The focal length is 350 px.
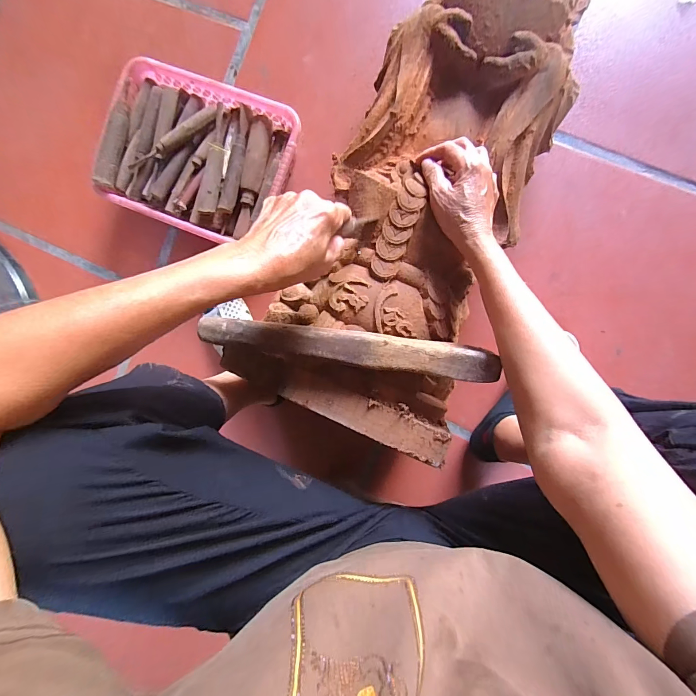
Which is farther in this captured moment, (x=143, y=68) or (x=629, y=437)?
(x=143, y=68)

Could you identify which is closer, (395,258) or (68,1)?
(395,258)

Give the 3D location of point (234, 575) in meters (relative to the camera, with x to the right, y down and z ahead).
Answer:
(-0.097, 0.195, 0.296)

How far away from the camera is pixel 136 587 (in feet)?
0.828

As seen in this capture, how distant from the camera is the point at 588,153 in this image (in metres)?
0.564

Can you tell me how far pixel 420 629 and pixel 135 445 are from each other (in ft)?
0.711

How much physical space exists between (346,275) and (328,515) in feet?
0.903

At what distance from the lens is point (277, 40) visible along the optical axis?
0.619 m

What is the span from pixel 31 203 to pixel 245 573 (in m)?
0.842

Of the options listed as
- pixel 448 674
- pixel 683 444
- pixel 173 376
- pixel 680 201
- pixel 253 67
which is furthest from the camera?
pixel 253 67

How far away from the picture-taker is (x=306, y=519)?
352mm

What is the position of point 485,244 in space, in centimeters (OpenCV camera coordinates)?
(14.7, -11.0, 36.6)

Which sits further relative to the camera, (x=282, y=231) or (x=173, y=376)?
(x=173, y=376)

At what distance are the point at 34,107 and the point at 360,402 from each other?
827 millimetres

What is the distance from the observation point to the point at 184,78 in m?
0.572

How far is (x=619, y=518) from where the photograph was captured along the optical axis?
0.687 feet

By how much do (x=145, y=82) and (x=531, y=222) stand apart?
687 millimetres

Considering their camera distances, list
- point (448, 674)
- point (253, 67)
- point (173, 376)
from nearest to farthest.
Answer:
1. point (448, 674)
2. point (173, 376)
3. point (253, 67)

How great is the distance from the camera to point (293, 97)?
619 millimetres

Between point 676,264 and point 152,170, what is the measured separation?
885mm

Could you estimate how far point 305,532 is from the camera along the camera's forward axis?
34.6 cm

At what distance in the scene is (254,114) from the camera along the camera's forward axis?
1.849ft

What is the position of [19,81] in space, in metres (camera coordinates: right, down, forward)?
(-0.600, -0.487, 0.642)
